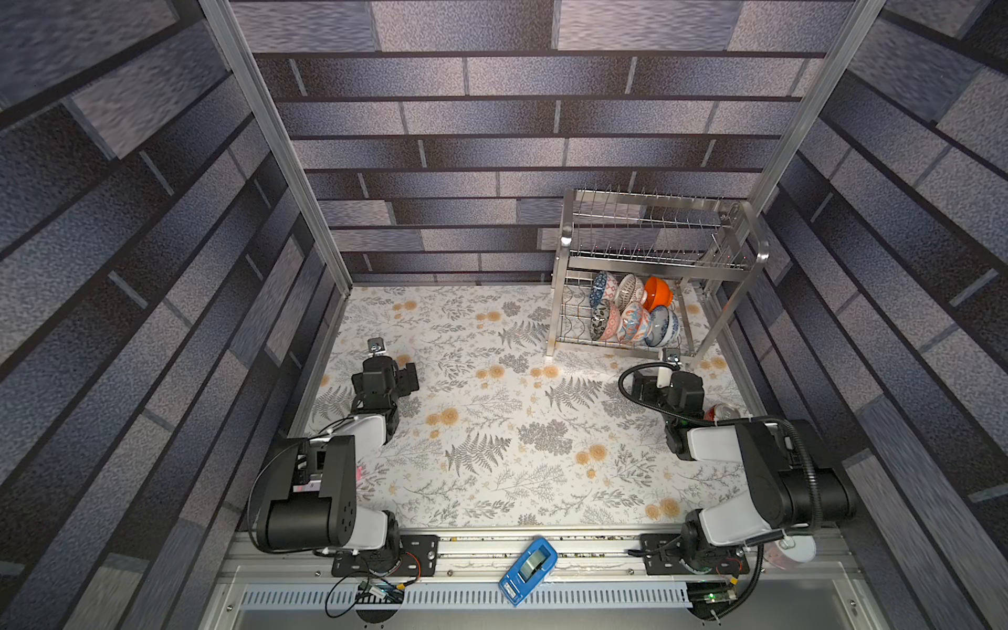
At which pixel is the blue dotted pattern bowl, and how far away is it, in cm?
(600, 282), 116.1 cm
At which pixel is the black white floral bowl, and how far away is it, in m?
(598, 314), 1.094 m
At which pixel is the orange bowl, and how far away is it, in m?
(658, 293), 1.061 m
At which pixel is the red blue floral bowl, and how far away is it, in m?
(634, 321), 1.076 m
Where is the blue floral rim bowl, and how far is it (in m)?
(661, 327), 1.063 m
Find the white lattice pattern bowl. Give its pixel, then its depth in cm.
(626, 289), 115.8 cm
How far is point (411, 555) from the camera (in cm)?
75.2
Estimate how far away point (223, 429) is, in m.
0.741
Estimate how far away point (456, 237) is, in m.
1.140
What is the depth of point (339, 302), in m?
1.256
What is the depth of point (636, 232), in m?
1.140
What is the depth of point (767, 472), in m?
0.470
